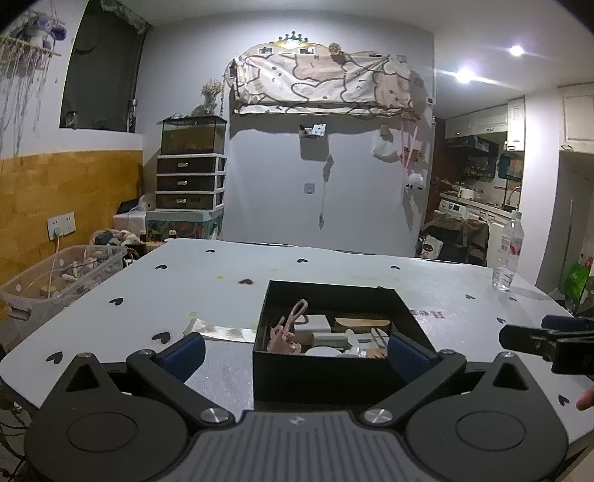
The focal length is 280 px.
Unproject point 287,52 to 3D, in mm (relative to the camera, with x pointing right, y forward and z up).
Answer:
(-50, 1148, 1178)

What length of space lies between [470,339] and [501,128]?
2.64 meters

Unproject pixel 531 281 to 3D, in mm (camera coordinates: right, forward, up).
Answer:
(1741, 1499, -80)

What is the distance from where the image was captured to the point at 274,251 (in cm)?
76.2

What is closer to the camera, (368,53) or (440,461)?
(440,461)

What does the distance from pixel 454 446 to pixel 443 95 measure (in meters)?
3.13

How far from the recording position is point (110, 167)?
1102 millimetres

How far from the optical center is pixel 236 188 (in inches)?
57.28

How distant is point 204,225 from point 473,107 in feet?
9.65

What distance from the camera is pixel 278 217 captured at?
4.908 ft

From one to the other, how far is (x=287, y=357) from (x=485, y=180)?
360.4 cm

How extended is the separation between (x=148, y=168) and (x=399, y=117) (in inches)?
56.96

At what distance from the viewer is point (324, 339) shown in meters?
0.35

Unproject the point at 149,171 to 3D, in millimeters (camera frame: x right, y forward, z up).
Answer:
(-869, 1402, 586)

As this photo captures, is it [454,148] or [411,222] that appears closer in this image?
[411,222]

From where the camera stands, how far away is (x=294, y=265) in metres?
0.67

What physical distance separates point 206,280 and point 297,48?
136.7 cm

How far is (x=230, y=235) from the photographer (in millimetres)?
1531

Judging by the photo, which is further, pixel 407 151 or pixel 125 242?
pixel 407 151

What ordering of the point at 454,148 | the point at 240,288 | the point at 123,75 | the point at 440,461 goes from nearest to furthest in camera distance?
the point at 440,461, the point at 240,288, the point at 123,75, the point at 454,148

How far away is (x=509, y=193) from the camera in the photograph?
74.59 inches

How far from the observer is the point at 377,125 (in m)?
1.28

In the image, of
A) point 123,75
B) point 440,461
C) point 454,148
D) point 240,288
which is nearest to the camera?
point 440,461
